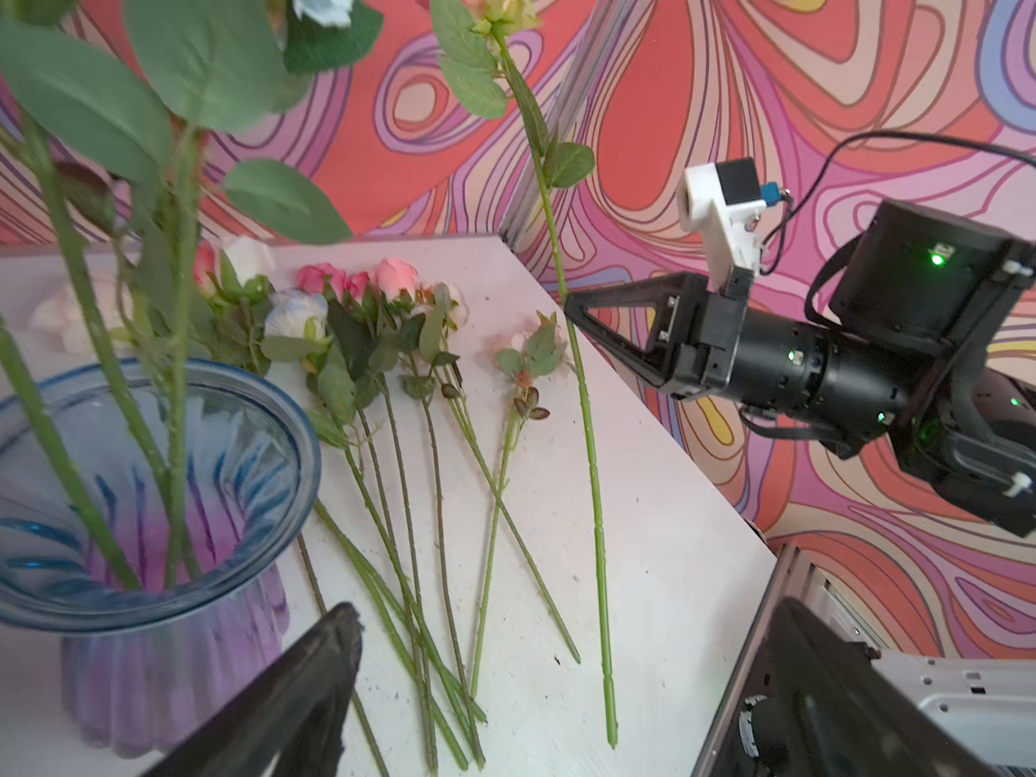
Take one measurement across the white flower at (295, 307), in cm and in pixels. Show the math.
Physical size ≈ 4.6 cm
Edges: (294, 337), (297, 289)
Size in pixels = sqrt((297 - 294)^2 + (337 - 289)^2) = 48 px
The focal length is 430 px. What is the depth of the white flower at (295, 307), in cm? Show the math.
Distance from the camera = focal length * physical size / size in pixels = 430 * 4.6 / 48 = 41.2 cm
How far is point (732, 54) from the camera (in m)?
0.584
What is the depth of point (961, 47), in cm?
45.3
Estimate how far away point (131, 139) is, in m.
0.130
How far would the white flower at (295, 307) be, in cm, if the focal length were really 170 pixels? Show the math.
Distance from the camera = focal length * physical size / size in pixels = 170 * 4.6 / 48 = 16.3 cm
